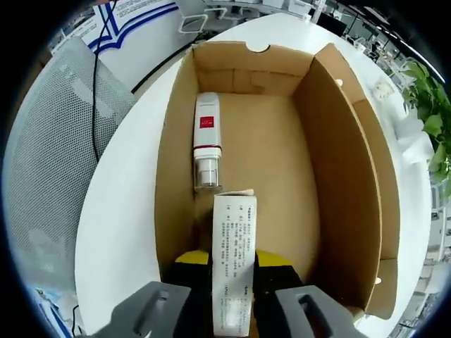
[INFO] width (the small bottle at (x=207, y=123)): 26 mm.
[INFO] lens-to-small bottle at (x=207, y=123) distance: 146 mm.
